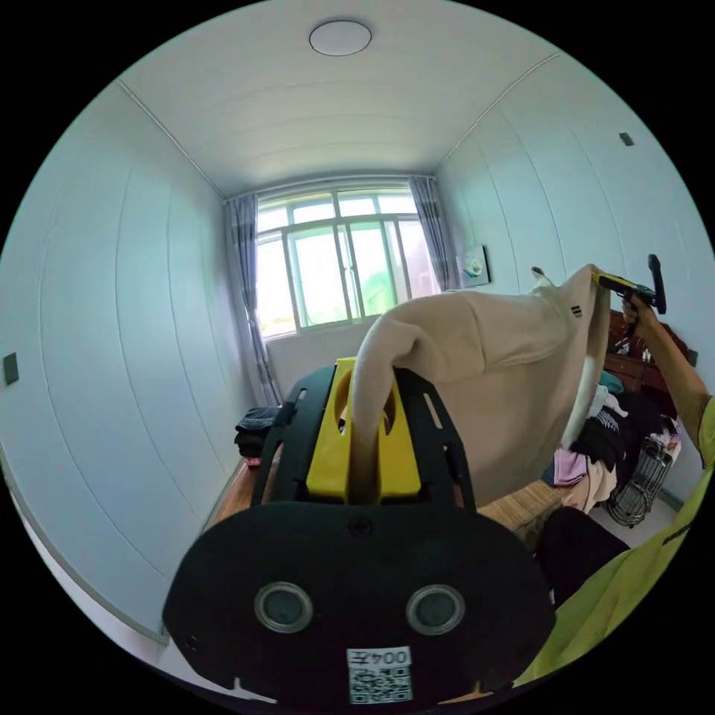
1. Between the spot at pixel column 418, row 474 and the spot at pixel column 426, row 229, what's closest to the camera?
The spot at pixel column 418, row 474.
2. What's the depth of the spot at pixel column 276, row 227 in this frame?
259 centimeters.
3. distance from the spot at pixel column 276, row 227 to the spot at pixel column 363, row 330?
203 centimeters.
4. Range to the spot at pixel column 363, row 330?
295 centimeters.
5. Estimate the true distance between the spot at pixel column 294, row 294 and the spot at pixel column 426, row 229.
227 centimeters.
